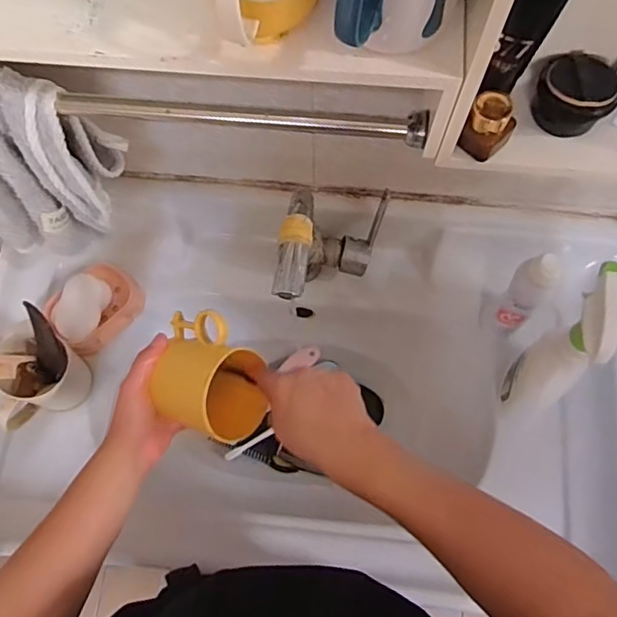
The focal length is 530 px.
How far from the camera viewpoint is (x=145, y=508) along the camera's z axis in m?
0.591

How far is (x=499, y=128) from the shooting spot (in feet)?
1.393

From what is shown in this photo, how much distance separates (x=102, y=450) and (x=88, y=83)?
37.2 cm

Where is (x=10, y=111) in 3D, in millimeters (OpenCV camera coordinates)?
(-256, -170, 457)

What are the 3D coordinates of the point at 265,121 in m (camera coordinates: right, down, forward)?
(-0.037, -0.160, 0.455)

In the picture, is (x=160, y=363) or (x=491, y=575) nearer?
(x=491, y=575)

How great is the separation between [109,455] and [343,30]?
1.275ft

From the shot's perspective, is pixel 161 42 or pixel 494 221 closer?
pixel 161 42

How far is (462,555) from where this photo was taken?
1.172ft

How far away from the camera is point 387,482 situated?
15.33 inches

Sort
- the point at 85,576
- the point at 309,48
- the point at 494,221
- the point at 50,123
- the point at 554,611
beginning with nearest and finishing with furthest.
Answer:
the point at 554,611, the point at 309,48, the point at 85,576, the point at 50,123, the point at 494,221

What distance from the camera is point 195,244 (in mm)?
746

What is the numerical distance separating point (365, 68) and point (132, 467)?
387mm

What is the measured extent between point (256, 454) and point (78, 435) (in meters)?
0.238

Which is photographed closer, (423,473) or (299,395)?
(423,473)

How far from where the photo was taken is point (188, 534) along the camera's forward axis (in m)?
0.578

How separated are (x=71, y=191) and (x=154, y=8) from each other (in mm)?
216

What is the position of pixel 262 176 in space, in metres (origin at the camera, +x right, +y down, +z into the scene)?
(-0.060, -0.171, 0.690)

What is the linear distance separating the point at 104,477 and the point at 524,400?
1.463 ft

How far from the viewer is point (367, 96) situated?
1.712 feet

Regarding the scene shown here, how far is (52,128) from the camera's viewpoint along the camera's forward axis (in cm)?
47.0

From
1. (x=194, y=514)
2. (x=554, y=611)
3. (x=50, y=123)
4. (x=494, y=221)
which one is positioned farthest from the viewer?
(x=494, y=221)

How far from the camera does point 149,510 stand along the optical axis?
58.9cm
